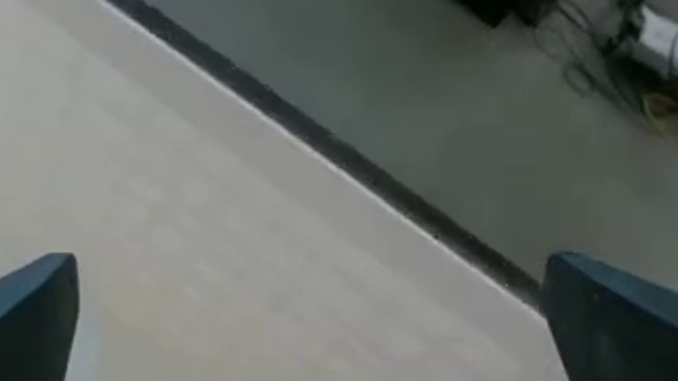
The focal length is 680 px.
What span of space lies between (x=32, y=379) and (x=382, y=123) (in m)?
2.198

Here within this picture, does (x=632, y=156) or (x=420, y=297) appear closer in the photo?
(x=420, y=297)

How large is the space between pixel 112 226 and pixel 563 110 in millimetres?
2636

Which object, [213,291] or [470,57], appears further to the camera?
[470,57]

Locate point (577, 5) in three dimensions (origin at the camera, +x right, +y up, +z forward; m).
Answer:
(1.113, 0.874, 3.344)

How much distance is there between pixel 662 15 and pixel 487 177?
162.5 cm

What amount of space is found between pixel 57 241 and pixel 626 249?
2.330 meters

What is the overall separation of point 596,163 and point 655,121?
1.912 ft

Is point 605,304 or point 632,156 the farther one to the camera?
point 632,156

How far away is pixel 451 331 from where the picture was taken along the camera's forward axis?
0.331 m

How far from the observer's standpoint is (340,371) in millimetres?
377

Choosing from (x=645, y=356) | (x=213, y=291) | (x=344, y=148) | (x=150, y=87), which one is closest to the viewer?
(x=645, y=356)

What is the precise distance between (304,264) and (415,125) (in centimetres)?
202.2

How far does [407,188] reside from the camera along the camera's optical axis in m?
2.132

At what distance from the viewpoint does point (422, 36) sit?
2669 mm

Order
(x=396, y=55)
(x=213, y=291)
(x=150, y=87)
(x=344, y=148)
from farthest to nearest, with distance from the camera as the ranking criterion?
(x=396, y=55) → (x=344, y=148) → (x=213, y=291) → (x=150, y=87)

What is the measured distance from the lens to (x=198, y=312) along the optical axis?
0.395 meters

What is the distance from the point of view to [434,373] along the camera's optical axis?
35.1cm

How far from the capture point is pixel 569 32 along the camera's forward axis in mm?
3220

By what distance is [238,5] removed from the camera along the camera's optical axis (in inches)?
90.05

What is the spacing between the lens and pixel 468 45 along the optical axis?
2.772 meters

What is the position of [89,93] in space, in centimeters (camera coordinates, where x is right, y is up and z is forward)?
(-12.4, 4.8, 32.8)

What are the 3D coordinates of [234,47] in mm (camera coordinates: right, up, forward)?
(-335, 455, 2160)
